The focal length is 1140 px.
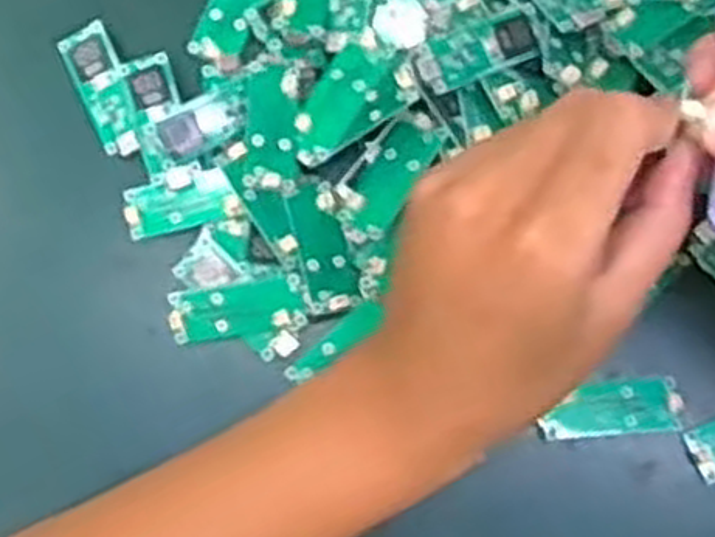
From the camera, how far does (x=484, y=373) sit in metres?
0.34

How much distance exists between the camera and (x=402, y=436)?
1.148 ft

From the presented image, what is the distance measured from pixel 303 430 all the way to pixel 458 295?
2.69 inches

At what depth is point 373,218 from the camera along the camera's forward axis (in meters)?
0.41

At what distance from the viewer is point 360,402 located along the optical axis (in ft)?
1.17

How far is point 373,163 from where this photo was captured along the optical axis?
416mm

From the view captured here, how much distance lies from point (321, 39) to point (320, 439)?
0.506 ft

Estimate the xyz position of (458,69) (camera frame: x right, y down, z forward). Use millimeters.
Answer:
(36, -71, 411)

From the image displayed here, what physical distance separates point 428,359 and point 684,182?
0.09 m

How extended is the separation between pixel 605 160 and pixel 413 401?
9.3cm

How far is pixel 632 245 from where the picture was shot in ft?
1.13

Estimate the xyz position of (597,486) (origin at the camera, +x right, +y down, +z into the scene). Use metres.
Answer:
(0.084, 0.077, 0.417)

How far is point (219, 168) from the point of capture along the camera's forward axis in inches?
15.92

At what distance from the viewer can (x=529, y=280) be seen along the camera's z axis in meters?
0.32

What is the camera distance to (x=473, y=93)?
41.6 centimetres

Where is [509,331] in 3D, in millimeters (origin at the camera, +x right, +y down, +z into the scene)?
(42, 17, 326)

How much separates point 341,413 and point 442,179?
0.263 feet

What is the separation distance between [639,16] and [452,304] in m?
0.15
